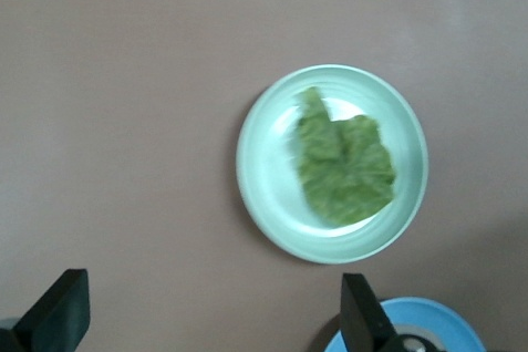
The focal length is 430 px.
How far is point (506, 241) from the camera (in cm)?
49.7
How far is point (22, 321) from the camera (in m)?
0.120
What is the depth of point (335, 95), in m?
0.471
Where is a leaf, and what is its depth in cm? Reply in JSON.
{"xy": [345, 171], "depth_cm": 44.8}
